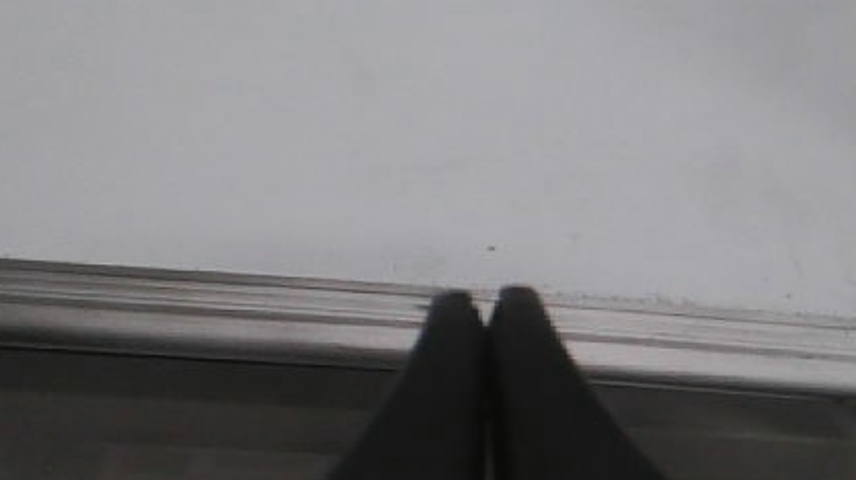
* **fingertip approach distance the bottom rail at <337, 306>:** 5.1 in.
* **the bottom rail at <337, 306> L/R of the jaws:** Left.
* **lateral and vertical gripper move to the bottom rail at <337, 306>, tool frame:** Left 1.5 in and down 3.0 in.
